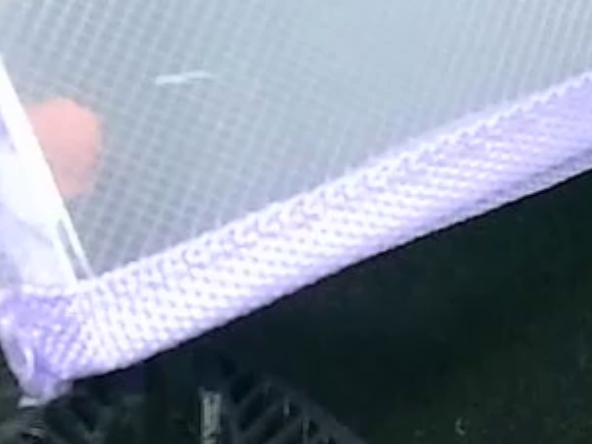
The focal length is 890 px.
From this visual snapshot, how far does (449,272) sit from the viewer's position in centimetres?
14.3

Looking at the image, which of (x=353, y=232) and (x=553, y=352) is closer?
(x=353, y=232)

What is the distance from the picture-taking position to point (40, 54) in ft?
0.399

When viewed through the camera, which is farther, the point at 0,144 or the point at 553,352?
the point at 553,352

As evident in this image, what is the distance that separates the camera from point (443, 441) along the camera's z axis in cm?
14.0

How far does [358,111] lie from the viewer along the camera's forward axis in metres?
0.132

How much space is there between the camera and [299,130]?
5.08 inches

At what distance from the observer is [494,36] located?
0.453ft

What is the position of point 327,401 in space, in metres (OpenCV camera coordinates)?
(0.005, 0.028, 0.137)

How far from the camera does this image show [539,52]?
139 millimetres

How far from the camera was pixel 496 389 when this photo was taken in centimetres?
14.2

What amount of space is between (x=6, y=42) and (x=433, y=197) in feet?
0.202

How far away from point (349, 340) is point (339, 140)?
3.2cm

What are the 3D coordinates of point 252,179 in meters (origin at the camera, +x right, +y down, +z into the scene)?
(-0.006, -0.006, 0.126)

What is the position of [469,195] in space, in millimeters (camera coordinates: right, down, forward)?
(21, -3, 110)

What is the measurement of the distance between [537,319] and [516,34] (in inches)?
1.74

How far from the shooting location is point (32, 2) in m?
0.123

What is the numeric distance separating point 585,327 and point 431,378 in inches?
1.03

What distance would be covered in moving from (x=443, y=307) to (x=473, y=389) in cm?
1.4

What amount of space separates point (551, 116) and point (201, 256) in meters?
0.047
